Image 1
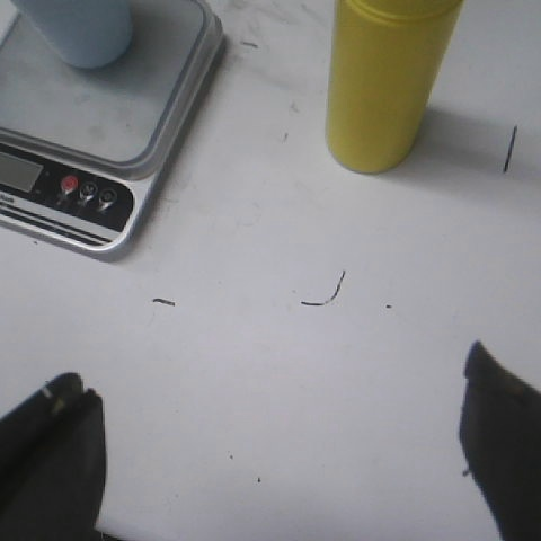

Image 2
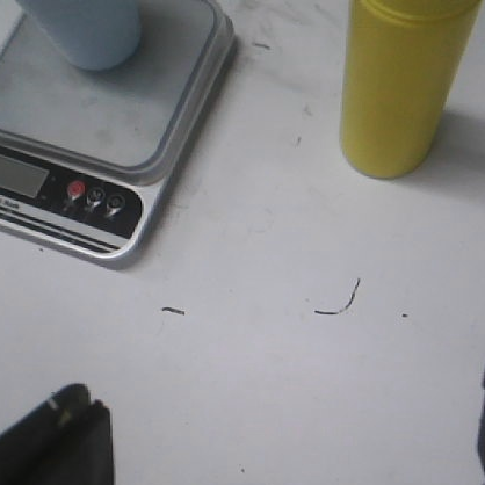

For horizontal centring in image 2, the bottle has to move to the left.
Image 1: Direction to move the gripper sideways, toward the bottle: right.
